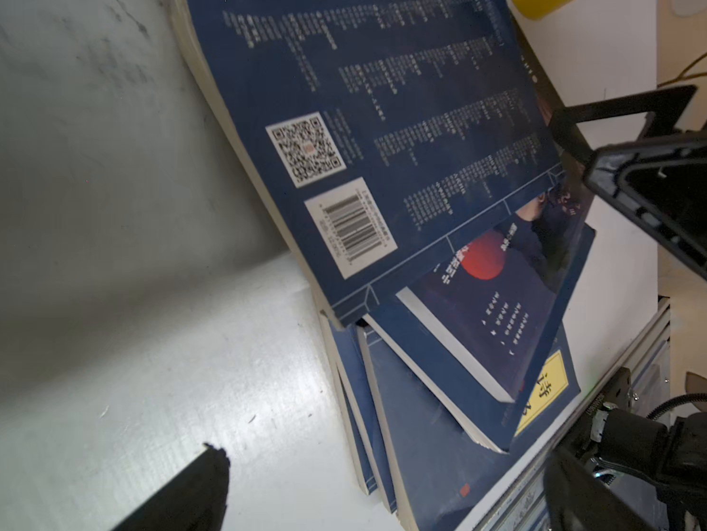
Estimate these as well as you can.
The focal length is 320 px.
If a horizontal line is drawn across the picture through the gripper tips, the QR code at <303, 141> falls above it.
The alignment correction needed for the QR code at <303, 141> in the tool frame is 0.03 m to the left and 0.08 m up.
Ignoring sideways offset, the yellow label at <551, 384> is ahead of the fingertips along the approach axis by 0.13 m.
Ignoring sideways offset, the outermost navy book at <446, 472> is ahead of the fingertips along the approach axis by 0.06 m.
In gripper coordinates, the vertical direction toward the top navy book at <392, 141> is up.
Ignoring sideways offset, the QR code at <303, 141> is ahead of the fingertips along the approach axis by 0.07 m.
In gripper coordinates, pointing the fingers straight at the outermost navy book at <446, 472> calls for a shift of 0.04 m to the right and 0.09 m down.
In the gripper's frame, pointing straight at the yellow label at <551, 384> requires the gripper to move down.
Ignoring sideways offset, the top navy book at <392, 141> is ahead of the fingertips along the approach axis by 0.09 m.
